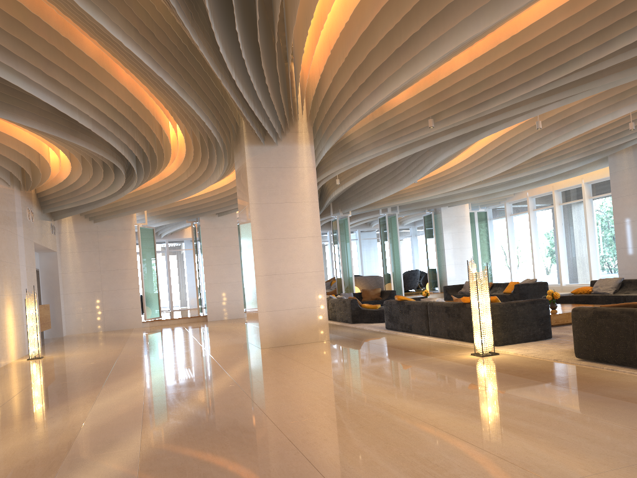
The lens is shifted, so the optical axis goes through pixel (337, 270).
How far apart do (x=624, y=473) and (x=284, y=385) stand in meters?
3.75

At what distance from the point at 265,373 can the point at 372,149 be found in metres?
5.78

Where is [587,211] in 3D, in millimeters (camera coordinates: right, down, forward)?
(8022, -1891, 17707)

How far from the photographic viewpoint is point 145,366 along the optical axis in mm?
8374

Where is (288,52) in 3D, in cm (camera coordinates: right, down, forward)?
(-64, -284, 718)

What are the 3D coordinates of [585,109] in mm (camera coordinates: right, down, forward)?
(4498, -2936, 10027)

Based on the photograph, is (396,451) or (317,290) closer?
(396,451)

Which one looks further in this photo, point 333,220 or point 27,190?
point 333,220

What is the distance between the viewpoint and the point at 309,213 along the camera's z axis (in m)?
9.85

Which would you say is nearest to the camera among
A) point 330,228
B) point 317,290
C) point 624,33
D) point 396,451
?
point 396,451

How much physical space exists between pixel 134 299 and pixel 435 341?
495 inches

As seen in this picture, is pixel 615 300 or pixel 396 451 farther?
pixel 615 300

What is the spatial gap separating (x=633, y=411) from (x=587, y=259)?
15.5m

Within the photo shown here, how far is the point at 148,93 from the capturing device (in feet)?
26.5

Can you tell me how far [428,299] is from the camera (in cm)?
972

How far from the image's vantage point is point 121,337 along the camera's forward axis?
47.9 feet

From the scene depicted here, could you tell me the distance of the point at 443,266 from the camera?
2168cm

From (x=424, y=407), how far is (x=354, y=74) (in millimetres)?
4969

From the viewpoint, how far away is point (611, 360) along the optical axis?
5.48m

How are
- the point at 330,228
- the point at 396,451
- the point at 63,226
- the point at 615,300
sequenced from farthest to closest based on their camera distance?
the point at 330,228
the point at 63,226
the point at 615,300
the point at 396,451

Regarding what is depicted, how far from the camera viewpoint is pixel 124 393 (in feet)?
20.5

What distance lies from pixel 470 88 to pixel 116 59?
499cm

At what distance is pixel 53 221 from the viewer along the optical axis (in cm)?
1659
